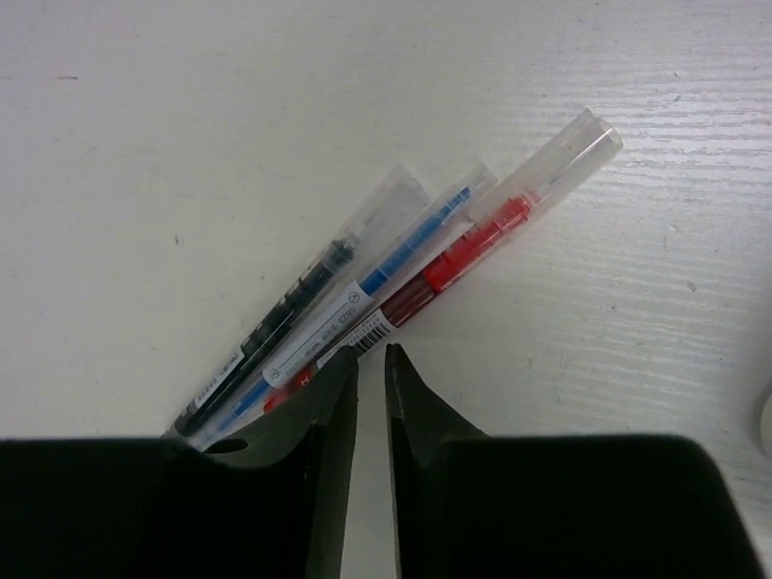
Work out how far the gripper fingertips are from the red pen at pixel (585, 145). Round it. Answer: 3 inches
The blue pen at pixel (355, 300) is how far from the camera? Round it. Answer: 6 inches
